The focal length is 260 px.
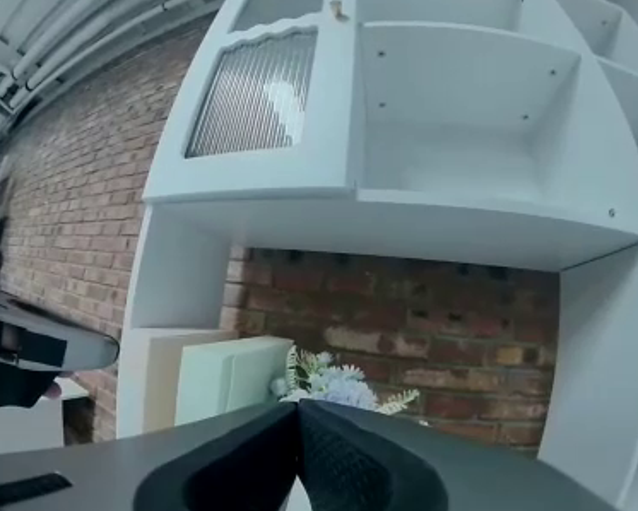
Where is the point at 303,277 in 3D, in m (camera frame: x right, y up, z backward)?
(-0.035, -0.050, -0.581)

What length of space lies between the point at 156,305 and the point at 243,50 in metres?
0.453

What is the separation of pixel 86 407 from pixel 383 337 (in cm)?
103.6

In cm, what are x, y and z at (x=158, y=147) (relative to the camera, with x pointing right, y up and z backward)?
(-24.6, 17.1, -34.6)

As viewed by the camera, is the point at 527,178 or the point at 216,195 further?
the point at 527,178

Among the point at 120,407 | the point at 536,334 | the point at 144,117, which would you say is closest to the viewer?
the point at 120,407

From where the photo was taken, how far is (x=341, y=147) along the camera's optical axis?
273 mm

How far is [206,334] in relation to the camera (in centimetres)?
39.3

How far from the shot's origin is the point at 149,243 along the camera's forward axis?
1.104 ft

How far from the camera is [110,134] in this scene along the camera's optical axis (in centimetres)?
91.6

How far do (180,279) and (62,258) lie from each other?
0.945 metres

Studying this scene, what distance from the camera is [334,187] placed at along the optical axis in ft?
0.866

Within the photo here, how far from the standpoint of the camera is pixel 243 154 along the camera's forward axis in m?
0.301

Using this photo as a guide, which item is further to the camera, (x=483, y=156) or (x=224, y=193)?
(x=483, y=156)

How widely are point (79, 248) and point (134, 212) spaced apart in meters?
0.345

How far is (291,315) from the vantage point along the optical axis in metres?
0.567

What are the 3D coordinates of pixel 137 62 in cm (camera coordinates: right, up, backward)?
(-97.0, 108.8, -105.3)

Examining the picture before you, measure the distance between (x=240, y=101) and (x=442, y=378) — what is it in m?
0.619

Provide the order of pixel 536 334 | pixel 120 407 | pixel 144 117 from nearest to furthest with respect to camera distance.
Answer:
pixel 120 407
pixel 536 334
pixel 144 117

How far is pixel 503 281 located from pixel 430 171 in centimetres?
28.0

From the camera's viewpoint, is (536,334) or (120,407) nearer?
(120,407)

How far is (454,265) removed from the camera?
0.522 m

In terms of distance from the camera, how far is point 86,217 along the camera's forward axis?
82.1 cm
